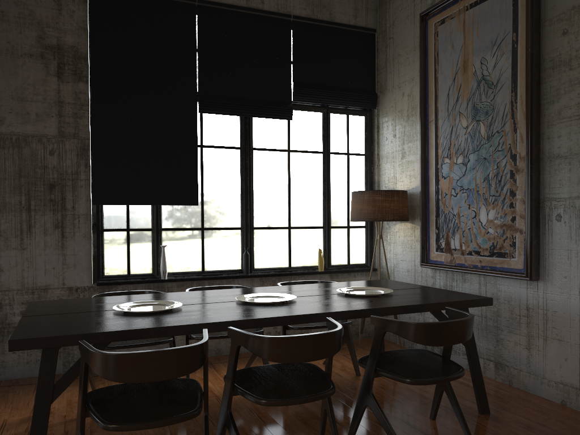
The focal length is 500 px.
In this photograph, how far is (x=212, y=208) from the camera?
635cm

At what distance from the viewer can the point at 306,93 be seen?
671cm

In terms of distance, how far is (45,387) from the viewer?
306cm

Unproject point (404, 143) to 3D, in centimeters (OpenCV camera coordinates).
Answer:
(151, -119, 665)

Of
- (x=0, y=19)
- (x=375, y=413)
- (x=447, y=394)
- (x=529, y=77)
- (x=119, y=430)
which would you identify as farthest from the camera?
(x=0, y=19)

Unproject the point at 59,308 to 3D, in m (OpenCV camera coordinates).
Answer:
(-1.82, 0.59, 3.97)

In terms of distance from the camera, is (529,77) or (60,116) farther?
(60,116)

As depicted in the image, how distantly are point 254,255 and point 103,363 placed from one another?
398 centimetres

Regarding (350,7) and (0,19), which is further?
(350,7)

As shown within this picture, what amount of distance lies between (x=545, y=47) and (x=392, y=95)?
2.43m

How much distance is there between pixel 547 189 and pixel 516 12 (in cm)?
176

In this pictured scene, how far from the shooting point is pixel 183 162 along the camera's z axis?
6.12 meters

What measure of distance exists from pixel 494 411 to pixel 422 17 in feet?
14.8

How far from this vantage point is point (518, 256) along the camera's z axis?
4.89 meters

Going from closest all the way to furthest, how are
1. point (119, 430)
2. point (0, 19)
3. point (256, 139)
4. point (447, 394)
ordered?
point (119, 430)
point (447, 394)
point (0, 19)
point (256, 139)

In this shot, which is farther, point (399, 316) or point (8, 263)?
point (399, 316)

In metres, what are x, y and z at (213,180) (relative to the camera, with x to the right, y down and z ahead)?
(-0.97, -0.67, 6.35)

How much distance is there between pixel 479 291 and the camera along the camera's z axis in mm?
5453

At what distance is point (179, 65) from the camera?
6.08 meters

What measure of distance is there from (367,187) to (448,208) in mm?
1643

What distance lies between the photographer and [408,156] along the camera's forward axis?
21.6 ft

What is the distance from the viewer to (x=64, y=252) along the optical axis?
560cm

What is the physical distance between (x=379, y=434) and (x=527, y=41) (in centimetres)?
376
